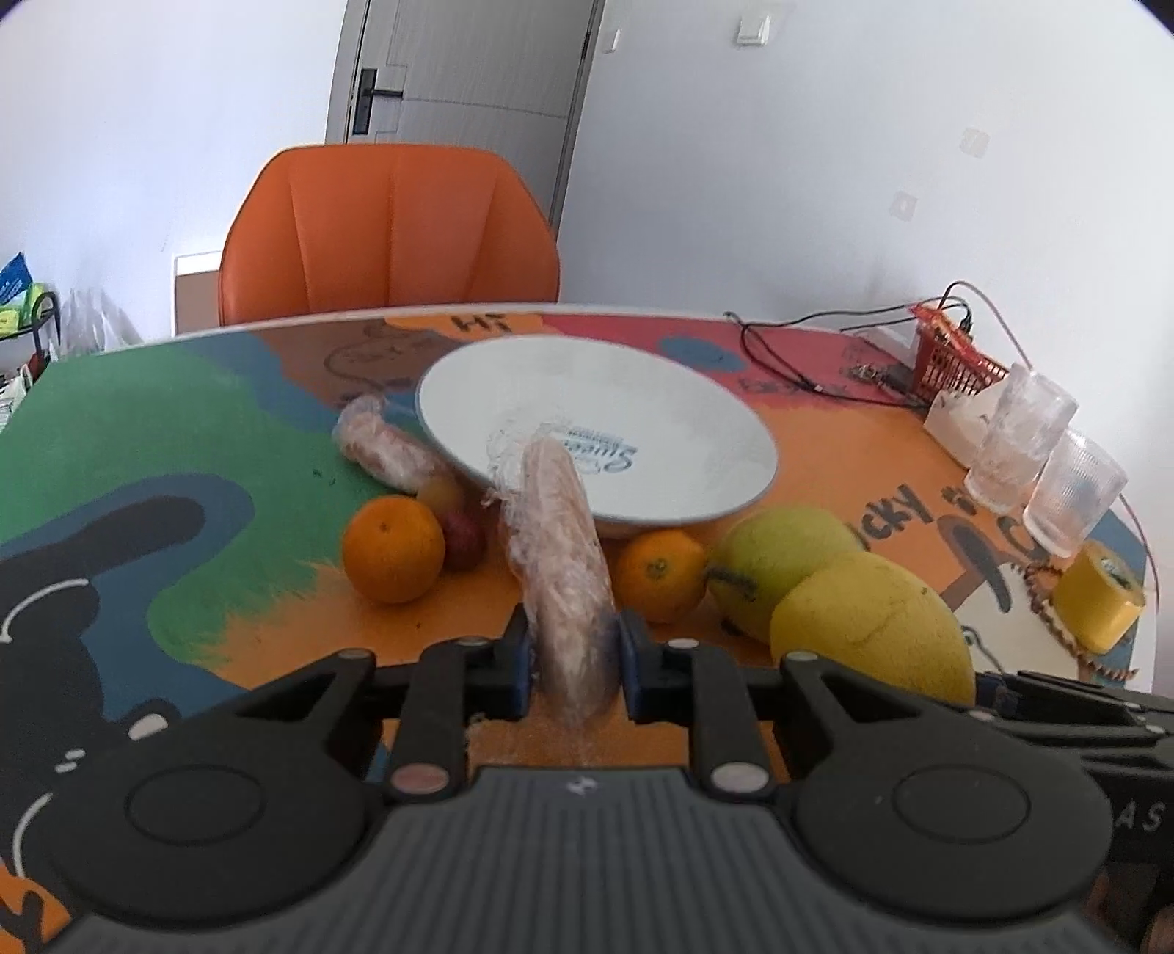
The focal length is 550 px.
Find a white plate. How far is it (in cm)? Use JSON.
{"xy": [666, 448], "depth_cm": 34.1}
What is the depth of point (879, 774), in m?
0.056
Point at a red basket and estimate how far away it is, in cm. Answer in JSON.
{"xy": [952, 362], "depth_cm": 56.0}
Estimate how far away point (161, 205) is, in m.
1.171
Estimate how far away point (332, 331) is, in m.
0.429
